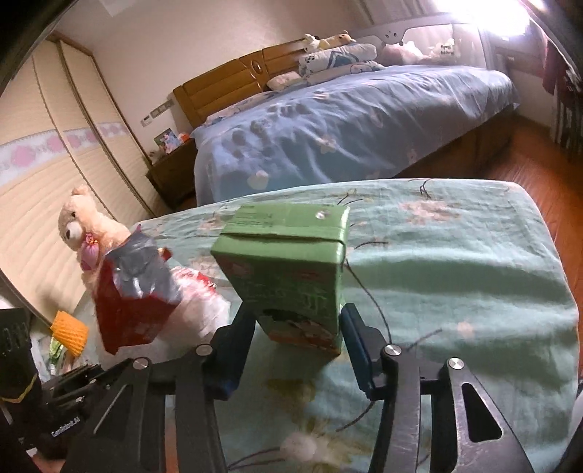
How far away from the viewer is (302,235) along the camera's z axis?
0.072 m

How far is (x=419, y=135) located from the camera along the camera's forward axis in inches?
18.02

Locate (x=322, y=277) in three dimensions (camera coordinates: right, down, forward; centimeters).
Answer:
(0.8, 0.9, 7.1)

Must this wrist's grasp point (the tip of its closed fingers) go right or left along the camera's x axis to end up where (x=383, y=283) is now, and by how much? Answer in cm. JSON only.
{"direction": "right", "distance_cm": 5.6}

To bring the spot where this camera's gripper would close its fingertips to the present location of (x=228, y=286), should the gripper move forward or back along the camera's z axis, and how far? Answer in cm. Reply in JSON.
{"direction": "forward", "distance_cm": 6.8}

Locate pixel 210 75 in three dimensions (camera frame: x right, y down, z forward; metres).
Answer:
(-0.817, -1.666, 1.539)

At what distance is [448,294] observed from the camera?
113 millimetres

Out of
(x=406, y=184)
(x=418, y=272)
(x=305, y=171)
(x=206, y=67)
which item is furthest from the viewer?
(x=206, y=67)

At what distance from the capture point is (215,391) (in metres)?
0.063

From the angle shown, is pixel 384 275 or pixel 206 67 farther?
pixel 206 67

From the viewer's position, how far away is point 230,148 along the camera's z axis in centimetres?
40.2

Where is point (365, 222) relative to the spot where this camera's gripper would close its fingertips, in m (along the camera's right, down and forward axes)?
(0.058, -0.060, 0.056)

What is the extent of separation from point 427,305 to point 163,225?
0.450 metres

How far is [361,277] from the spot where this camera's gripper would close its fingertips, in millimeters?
52

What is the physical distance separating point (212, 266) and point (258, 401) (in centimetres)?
15.0

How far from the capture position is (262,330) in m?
0.151

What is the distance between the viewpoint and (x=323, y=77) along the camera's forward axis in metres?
1.201

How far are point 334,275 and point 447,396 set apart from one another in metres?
0.059

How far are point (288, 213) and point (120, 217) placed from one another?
165.7cm

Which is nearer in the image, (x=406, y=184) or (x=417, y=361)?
(x=417, y=361)

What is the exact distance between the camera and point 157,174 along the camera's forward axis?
1.648 m

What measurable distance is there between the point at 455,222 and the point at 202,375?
189mm

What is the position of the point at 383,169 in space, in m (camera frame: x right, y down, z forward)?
(0.194, -0.181, 0.453)

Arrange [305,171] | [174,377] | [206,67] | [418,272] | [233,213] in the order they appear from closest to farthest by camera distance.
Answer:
1. [174,377]
2. [418,272]
3. [233,213]
4. [305,171]
5. [206,67]

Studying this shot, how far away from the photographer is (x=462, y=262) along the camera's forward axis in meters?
0.120

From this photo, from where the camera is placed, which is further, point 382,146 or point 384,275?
point 382,146
